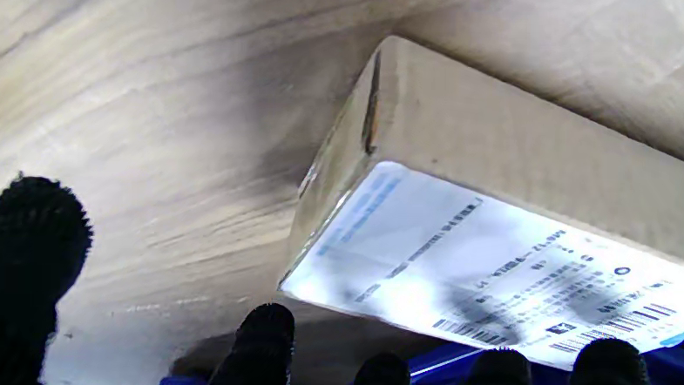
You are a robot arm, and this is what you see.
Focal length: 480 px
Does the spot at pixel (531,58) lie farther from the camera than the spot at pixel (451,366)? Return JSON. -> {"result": false}
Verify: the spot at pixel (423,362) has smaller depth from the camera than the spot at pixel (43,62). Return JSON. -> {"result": false}
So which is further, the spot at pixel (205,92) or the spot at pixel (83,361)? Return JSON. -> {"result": "spot at pixel (83,361)"}
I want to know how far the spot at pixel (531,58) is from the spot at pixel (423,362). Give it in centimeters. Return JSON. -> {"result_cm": 19.9}
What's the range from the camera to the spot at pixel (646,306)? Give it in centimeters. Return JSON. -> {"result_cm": 13.5}
